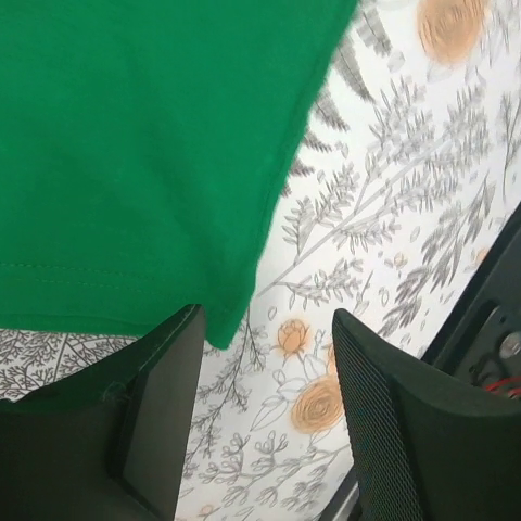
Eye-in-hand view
Operator: What is the projected distance from the fingertips to the green cloth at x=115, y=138 along the approach direction?
Robot: 5.5 cm.
